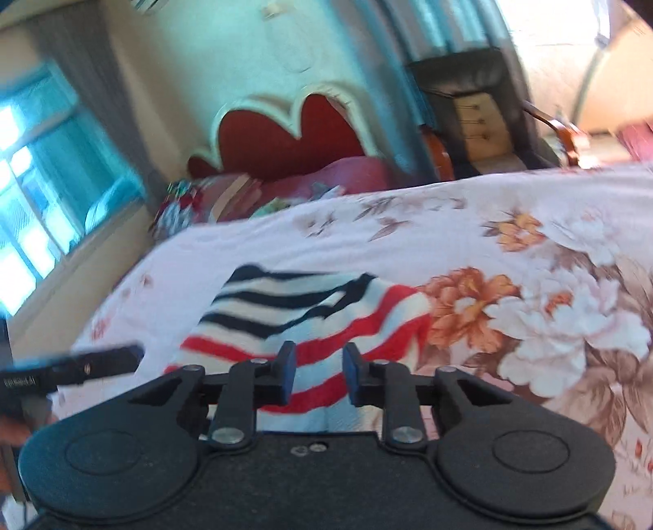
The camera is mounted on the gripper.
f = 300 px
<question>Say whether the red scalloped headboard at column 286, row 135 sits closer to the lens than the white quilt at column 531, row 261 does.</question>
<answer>no</answer>
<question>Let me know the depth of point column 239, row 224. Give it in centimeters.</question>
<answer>57.9 centimeters</answer>
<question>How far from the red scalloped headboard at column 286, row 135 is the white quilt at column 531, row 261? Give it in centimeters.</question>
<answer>158.2 centimeters</answer>
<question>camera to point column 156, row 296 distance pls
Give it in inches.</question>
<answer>18.8 inches</answer>
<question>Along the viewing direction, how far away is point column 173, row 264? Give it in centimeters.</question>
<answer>54.8 centimeters</answer>
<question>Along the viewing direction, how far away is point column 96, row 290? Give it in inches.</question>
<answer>59.0 inches</answer>
